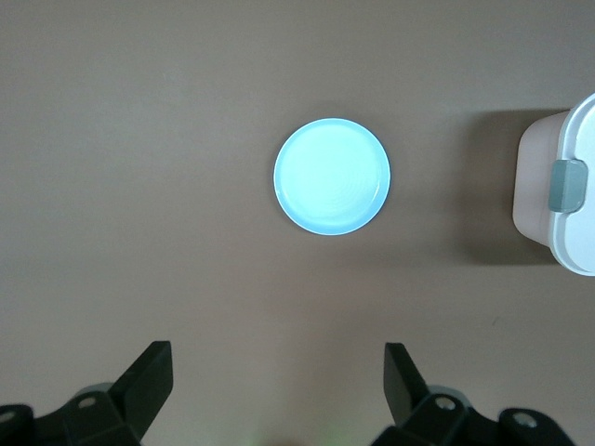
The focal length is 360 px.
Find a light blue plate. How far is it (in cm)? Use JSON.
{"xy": [333, 177], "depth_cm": 58.8}
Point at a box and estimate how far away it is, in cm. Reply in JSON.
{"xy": [561, 196], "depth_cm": 44.3}
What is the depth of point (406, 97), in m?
0.568
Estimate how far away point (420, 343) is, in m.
0.645
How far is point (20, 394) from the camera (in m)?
0.662
